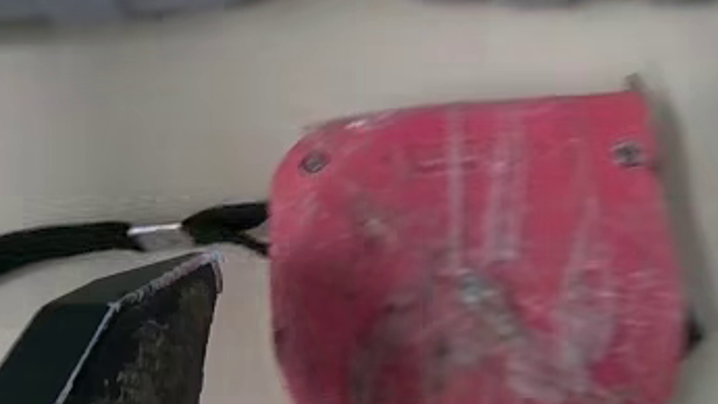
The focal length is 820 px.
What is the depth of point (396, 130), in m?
0.127
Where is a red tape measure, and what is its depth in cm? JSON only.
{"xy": [475, 288], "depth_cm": 11.8}
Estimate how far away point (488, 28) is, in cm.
15.3
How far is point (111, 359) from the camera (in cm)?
6.9
